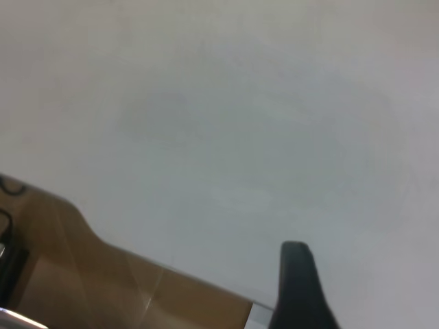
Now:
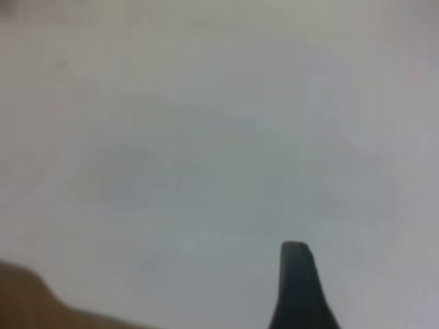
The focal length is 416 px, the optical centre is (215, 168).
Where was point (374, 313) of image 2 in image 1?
[408, 294]
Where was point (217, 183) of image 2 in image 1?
[260, 142]
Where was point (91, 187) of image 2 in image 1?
[133, 132]
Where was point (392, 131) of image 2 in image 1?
out of view
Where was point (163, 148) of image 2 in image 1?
[208, 99]
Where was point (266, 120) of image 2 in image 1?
[321, 79]
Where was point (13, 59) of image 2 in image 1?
out of view
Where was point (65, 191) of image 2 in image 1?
[107, 133]
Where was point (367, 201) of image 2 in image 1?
[418, 178]
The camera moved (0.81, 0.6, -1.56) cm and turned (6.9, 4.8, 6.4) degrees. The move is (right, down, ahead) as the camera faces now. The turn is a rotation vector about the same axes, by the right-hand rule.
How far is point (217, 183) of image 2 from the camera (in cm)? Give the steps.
Match in image 1: (260, 142)
Lens distortion: small
With the camera's turn undone = (260, 142) rotated by (-6.9, -4.8, -6.4) degrees = (225, 189)
Disparity in x = 225 − 217 = 8 px, too small to triangulate
Depth by eye ≈ 47.2 cm
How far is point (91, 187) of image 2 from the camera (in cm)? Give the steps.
Match in image 1: (133, 132)
Lens distortion: small
With the camera's turn undone = (133, 132) rotated by (-6.9, -4.8, -6.4) degrees = (96, 193)
Disparity in y = 193 − 187 = 6 px, too small to triangulate
Depth by eye ≈ 45.7 cm
